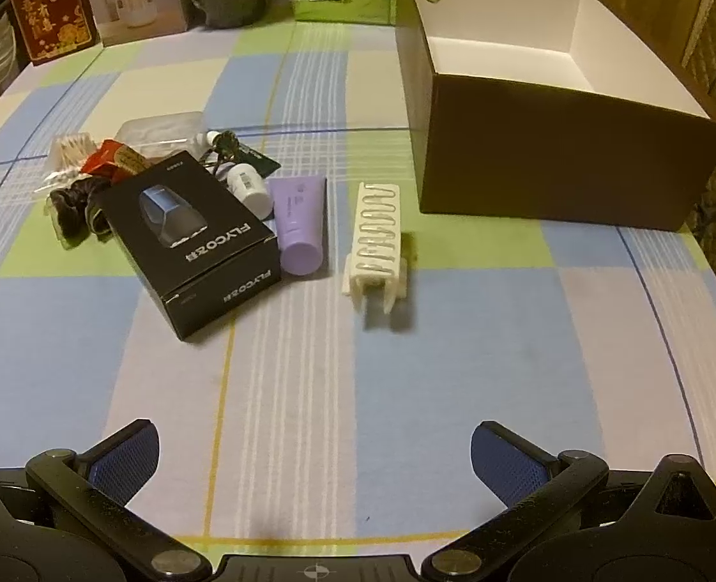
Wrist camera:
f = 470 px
Checking the surface at (114, 513) against the surface at (101, 349), the farther from the camera turns out to be the surface at (101, 349).
Of the surface at (359, 487) and the surface at (375, 209), the one in front from the camera's view is the surface at (359, 487).
Between the surface at (519, 407) and the surface at (342, 149), the one that comes first in depth is the surface at (519, 407).
